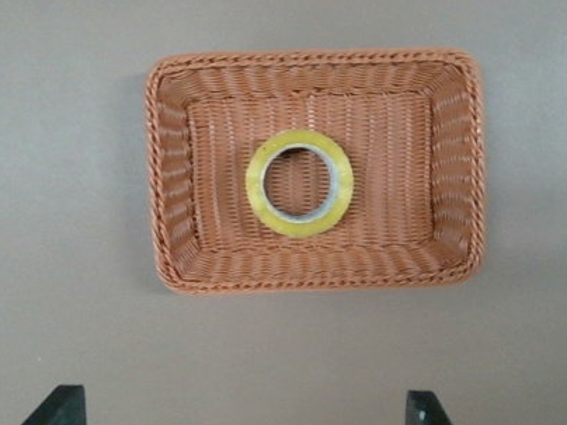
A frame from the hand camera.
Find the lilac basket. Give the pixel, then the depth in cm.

There isn't a lilac basket in this view.

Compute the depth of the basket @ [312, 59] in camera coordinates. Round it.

55 cm.

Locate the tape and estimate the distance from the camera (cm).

[301, 185], 62 cm

